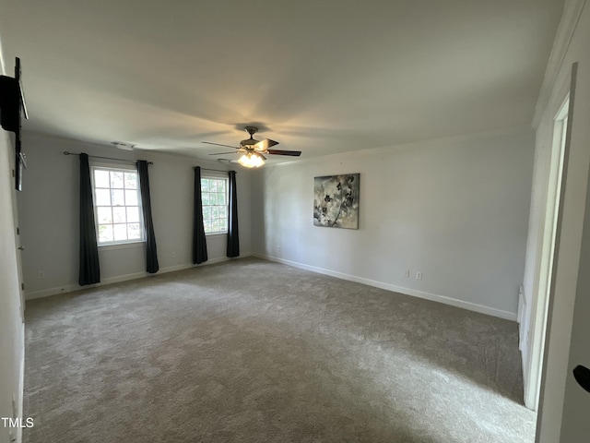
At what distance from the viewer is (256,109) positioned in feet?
8.32

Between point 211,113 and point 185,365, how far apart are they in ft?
8.14

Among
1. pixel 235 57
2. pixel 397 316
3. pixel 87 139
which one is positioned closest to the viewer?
pixel 235 57

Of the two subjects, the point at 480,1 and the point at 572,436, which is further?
the point at 480,1

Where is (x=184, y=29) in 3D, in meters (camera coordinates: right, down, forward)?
(-0.61, -1.06, 1.41)

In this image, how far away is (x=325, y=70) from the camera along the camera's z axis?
1.80 metres

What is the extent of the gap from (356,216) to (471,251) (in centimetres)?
182

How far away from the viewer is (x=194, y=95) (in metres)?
2.25

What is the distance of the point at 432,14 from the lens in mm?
1279

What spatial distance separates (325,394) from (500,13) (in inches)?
103

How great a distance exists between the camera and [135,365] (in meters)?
2.35

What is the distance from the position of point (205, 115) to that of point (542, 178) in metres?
3.19

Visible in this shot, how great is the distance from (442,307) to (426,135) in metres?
2.42

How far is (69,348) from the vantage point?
2.60 meters

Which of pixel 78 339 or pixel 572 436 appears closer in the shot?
pixel 572 436

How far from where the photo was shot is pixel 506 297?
3.29 m

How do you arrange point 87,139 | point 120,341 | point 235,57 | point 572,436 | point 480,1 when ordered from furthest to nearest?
point 87,139
point 120,341
point 235,57
point 480,1
point 572,436

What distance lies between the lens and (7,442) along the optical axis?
1144mm

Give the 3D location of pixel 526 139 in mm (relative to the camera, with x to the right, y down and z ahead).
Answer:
(2798, -985, 3074)

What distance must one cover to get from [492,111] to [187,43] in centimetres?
286

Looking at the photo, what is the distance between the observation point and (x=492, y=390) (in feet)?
6.72

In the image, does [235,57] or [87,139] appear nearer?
[235,57]

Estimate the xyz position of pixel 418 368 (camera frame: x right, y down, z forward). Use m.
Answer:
(1.12, 1.34, 2.32)
